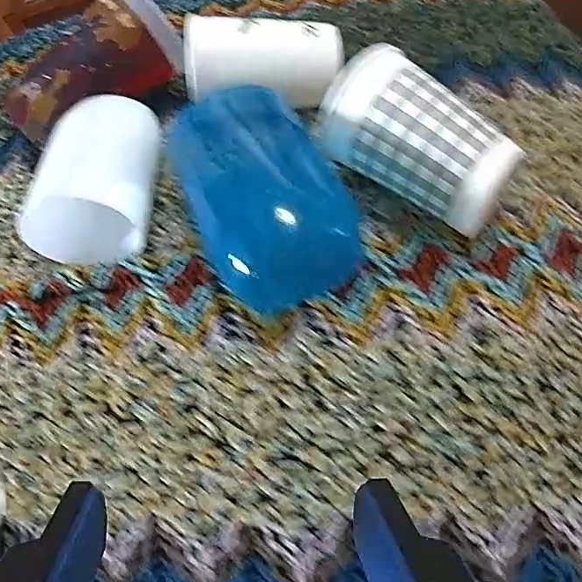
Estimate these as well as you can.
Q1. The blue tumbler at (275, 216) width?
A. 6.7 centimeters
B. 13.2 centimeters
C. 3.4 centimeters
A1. A

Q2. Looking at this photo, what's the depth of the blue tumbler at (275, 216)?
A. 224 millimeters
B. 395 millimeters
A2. A

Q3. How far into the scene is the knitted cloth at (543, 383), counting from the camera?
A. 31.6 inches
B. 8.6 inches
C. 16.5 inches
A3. B

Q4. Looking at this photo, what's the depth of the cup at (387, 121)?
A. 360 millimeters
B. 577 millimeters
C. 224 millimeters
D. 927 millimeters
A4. C

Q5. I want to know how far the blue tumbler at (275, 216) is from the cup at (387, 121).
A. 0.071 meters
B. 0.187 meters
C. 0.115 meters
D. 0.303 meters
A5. A

